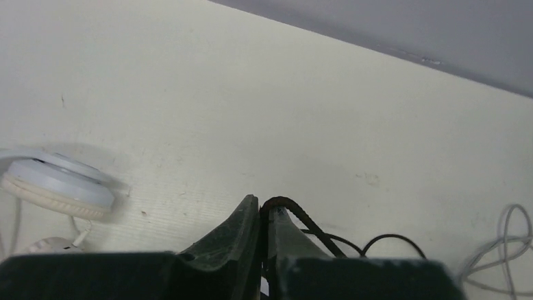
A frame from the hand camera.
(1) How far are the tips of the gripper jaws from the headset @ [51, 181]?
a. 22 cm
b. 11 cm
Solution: a.
